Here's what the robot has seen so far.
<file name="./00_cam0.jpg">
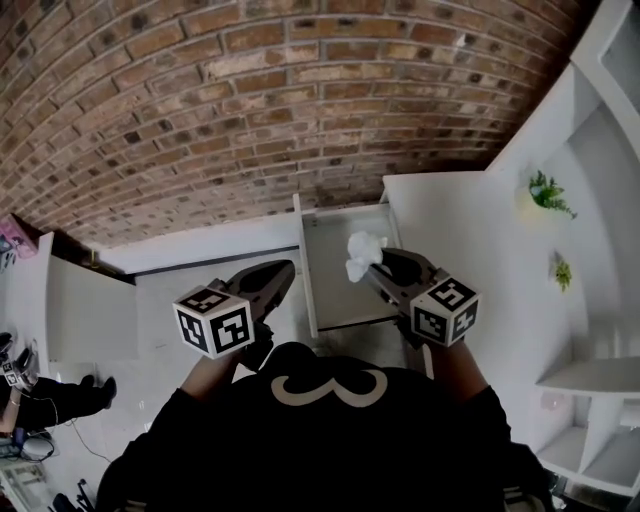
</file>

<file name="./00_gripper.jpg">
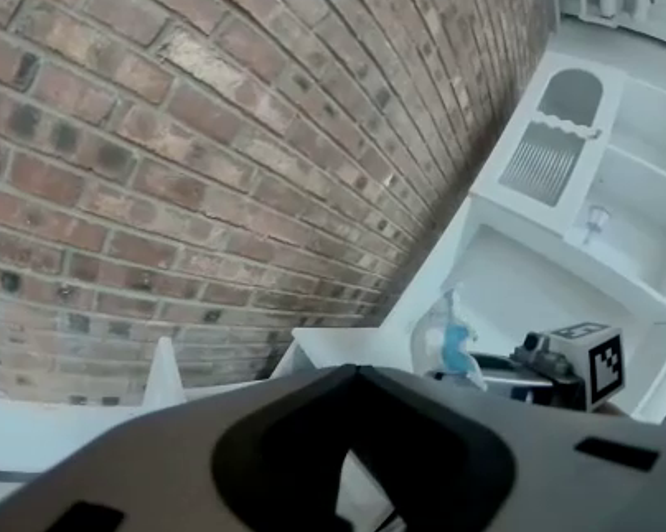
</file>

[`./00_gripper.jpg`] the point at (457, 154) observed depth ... 76 centimeters.
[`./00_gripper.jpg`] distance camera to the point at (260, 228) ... 48 centimeters.
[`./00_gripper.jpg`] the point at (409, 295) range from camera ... 76 centimeters.
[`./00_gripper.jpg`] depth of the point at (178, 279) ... 43 centimeters.
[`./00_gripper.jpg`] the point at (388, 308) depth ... 103 centimeters.
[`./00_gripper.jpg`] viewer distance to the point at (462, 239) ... 81 centimeters.
